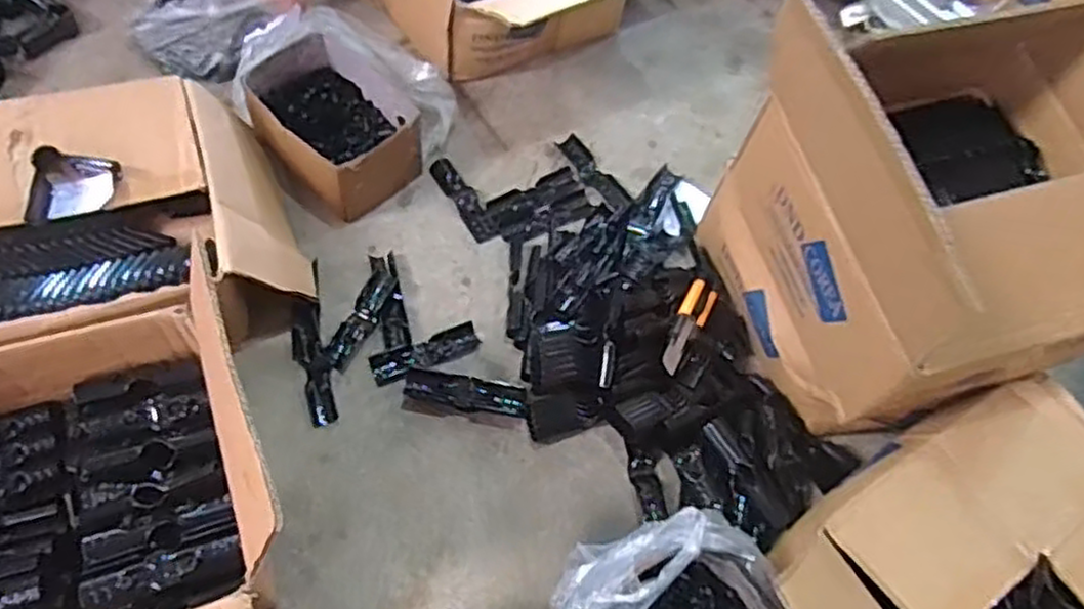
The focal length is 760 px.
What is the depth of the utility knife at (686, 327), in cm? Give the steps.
Edges: (709, 284), (665, 372)
Real span across the line of sight ≈ 11.0 cm
Span in the image = sqrt((709 - 665)^2 + (372 - 284)^2) = 98 px
Distance = focal length * real span / span in the image = 760 * 11.0 / 98 = 85.3 cm
